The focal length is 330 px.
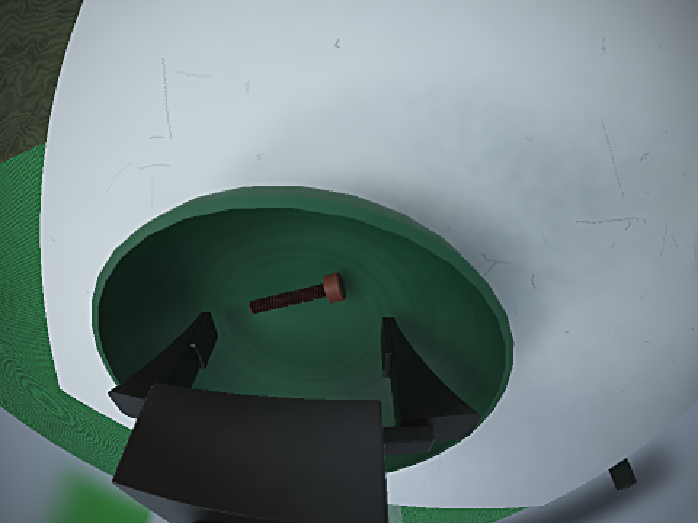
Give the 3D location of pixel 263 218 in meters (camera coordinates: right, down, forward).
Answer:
(-0.029, -0.014, 0.108)

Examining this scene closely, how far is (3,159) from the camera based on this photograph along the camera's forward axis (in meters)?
0.32

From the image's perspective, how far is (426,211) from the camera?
12.3 centimetres

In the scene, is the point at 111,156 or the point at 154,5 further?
the point at 111,156

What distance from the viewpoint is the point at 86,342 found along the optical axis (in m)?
0.17

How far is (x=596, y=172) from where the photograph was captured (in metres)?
0.11

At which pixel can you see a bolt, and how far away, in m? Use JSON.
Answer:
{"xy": [303, 295], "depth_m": 0.130}

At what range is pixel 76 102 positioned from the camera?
93 mm

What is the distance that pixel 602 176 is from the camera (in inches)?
4.42

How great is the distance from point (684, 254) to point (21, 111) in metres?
0.80

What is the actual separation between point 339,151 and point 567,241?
0.360 ft

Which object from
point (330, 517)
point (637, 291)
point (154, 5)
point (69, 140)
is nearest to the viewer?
point (330, 517)

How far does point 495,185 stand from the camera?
0.384ft

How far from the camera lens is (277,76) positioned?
0.316ft

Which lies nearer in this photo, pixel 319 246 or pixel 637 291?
pixel 319 246

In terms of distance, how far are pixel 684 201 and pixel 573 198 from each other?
9.0 cm

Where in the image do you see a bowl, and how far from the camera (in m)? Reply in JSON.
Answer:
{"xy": [311, 331], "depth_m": 0.151}

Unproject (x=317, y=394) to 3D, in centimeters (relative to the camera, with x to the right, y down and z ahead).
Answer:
(-1.7, 7.3, 17.2)

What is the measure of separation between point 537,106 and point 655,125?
71 millimetres
